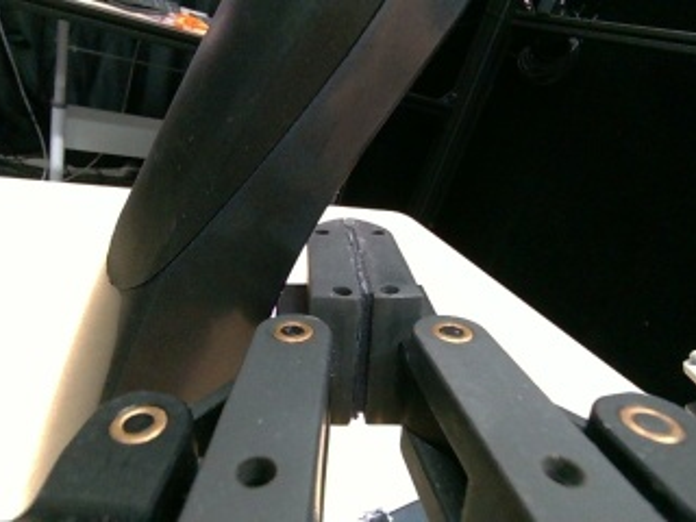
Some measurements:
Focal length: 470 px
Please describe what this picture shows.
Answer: The picture shows a black robotic gripper with its jaws together above a white surface, with a large, smooth dark object to its left and a dark background.
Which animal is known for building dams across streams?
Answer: The beaver
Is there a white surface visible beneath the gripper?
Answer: Yes, a white surface is visible beneath the gripper.
camera distance: the spot at (473, 96) less than the spot at (403, 494)?
Answer: no
What's the depth of the spot at (549, 283) in this frame? In inches, please. Reply in plain English.
Answer: 47.0 inches or so.
How far would I have to move to get from the spot at (462, 240) to the point at pixel (255, 153) in a straight line? In inches, please. Reply in plain English.
Answer: The distance is about 53.8 inches.
Which is farther from the spot the photo was taken from, the point at pixel (255, 153) or the spot at (462, 240)? Reply in plain English.
Answer: The spot at (462, 240) is farther.
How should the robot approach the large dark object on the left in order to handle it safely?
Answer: It should open its jaws first and approach slowly, so as not to knock the object over.
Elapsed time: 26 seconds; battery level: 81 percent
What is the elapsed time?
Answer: 26 seconds
